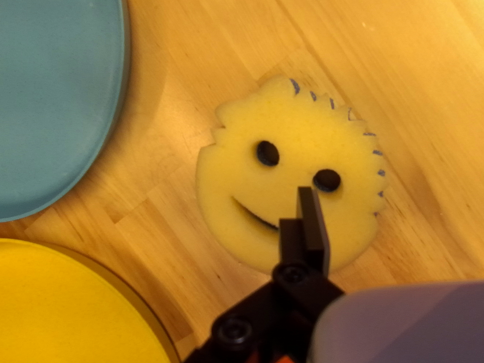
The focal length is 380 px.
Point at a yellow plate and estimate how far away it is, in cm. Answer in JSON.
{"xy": [38, 323], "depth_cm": 30.4}
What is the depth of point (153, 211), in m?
0.26
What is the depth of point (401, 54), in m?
0.20
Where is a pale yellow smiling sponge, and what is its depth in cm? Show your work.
Location: (290, 145)
Opposite edges: (257, 268), (326, 96)
Apparent size = sqrt((326 - 257)**2 + (268 - 96)**2) = 185 px
Real size ~ 9.8 cm
Distance = focal length * real size / apparent size = 380 * 9.8 / 185 = 20.1 cm
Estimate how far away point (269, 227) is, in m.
0.21
